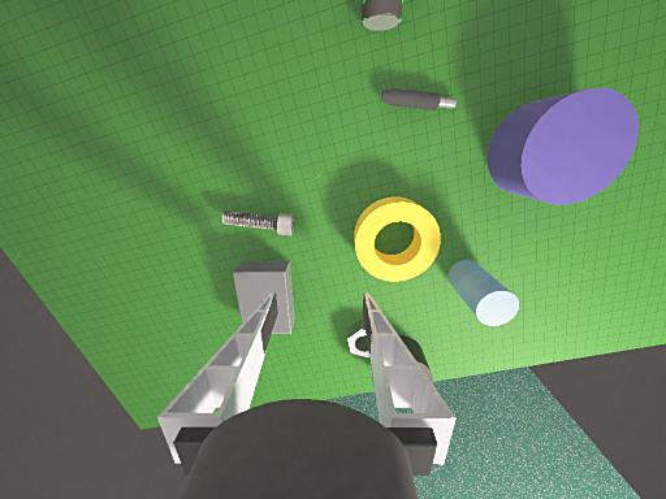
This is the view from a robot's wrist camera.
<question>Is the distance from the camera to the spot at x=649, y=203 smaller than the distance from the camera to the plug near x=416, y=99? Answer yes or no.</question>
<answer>No</answer>
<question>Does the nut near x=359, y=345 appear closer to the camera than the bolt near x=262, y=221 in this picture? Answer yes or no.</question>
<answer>No</answer>
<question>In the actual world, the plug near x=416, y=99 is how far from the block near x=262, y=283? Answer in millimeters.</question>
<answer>Around 156 mm, point to point.</answer>
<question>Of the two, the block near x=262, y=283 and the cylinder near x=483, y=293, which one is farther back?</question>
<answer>The block, it's more distant.</answer>
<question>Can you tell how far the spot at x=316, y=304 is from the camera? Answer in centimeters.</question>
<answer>Around 21.8 cm.</answer>
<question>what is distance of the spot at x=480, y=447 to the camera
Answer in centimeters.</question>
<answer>46.2 cm, roughly.</answer>
